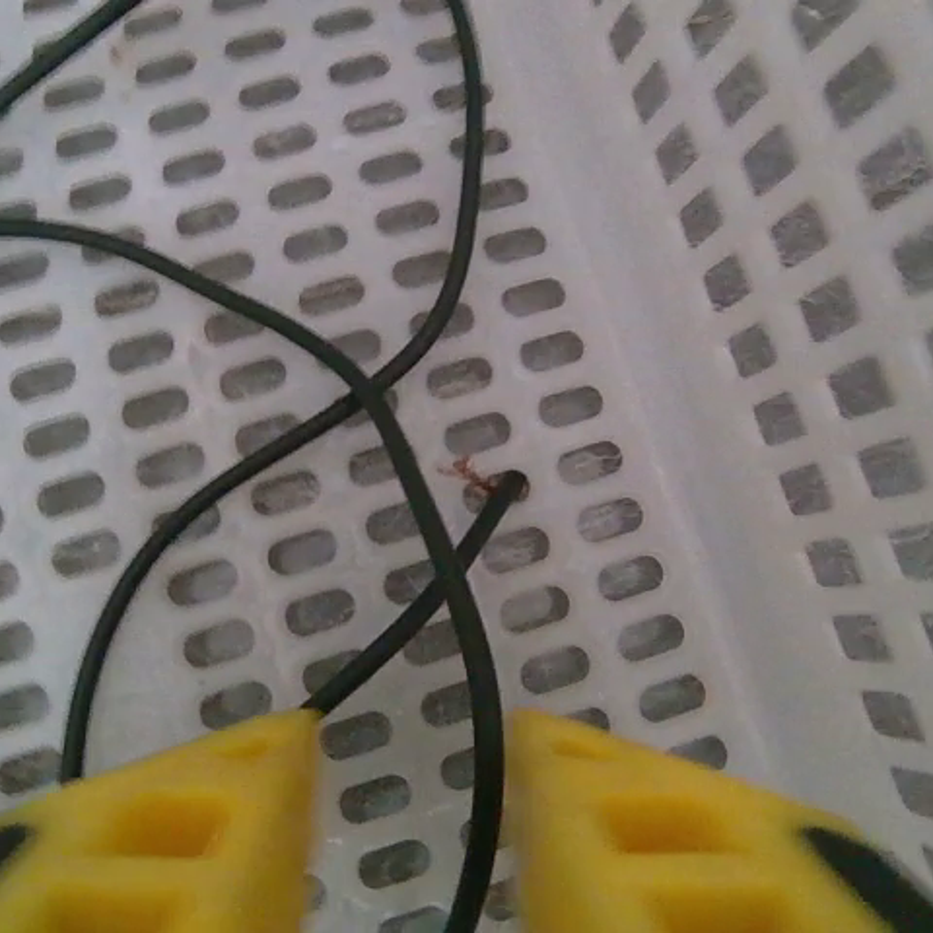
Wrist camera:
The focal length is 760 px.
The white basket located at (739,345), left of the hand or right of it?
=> Right
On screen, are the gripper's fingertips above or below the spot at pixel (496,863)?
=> Above
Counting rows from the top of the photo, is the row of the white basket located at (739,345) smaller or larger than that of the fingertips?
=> Smaller
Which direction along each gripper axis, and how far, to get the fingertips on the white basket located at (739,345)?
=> Right 4.6 cm; up 4.0 cm; forward 3.5 cm
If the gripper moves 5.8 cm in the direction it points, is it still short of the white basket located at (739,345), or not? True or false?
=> False
